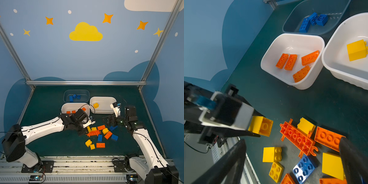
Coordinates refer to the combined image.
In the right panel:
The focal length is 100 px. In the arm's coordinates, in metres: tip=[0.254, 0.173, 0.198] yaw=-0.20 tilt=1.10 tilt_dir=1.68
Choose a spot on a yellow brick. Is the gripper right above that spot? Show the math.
Yellow brick: at (261, 126)
Spot straight below the gripper: (330, 148)
Offset right in the image: about -0.091 m
Offset up in the image: about 0.033 m
Image right, in the arm's axes = (cos(yaw), sin(yaw)) = (cos(-0.20), sin(-0.20)) = (0.980, -0.199)
Image up, in the arm's axes = (-sin(yaw), cos(yaw)) = (0.199, 0.980)
Move = offset right * image right + offset up * image up = -0.091 * (0.980, -0.199) + 0.033 * (0.199, 0.980) = (-0.083, 0.050) m
Target = tip + move = (0.254, 0.173) + (-0.083, 0.050) = (0.171, 0.223) m
Length of the move = sqrt((-0.083)^2 + 0.050^2) = 0.097 m
Lined up (within 0.02 m)? 0.097 >= 0.02, so no
